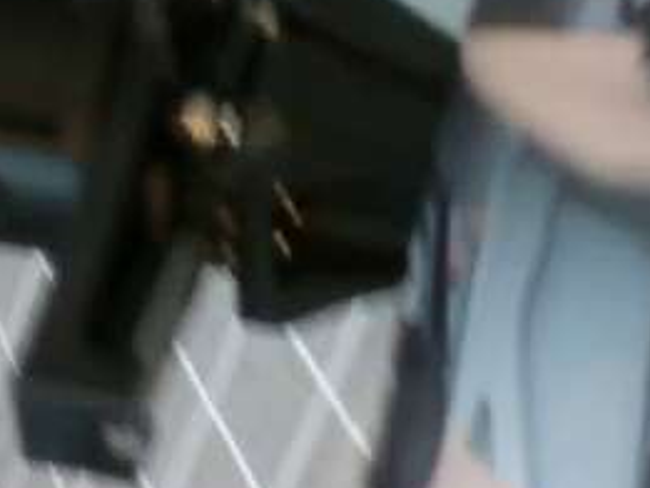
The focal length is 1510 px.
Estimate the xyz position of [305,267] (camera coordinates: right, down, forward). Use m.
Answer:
(-0.003, 0.004, 0.250)

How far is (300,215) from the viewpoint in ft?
0.806

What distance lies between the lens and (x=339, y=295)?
0.255m

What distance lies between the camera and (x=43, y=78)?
236 millimetres

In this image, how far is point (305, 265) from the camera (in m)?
0.250

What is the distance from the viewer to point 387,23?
0.244m

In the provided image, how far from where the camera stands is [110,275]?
23.0cm

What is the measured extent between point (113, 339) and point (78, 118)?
36 mm

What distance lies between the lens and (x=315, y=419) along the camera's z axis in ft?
1.316

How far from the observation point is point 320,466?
0.396 metres

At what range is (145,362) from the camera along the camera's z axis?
0.746 ft

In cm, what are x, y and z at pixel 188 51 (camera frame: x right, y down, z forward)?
(-2.2, -3.1, 23.8)

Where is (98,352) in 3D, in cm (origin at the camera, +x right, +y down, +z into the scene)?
(-3.3, 1.6, 22.2)

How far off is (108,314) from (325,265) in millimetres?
40
